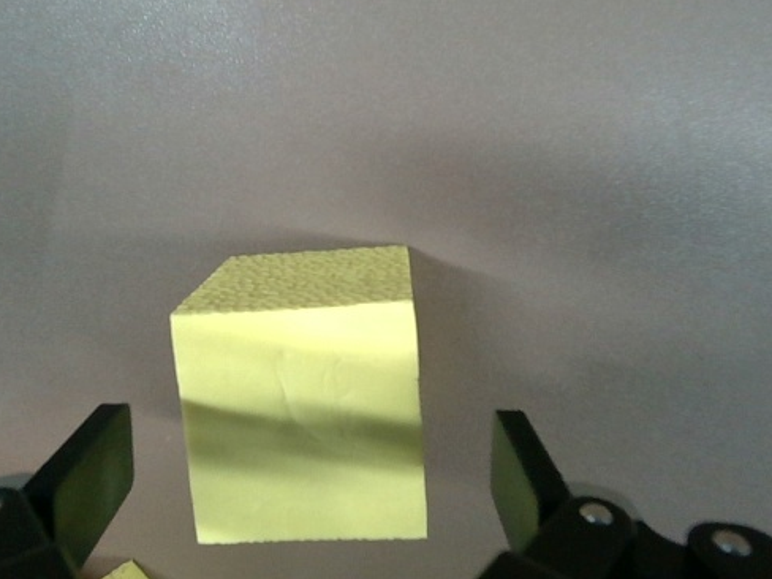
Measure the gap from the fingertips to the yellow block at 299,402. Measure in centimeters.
Approximately 1.9 cm.
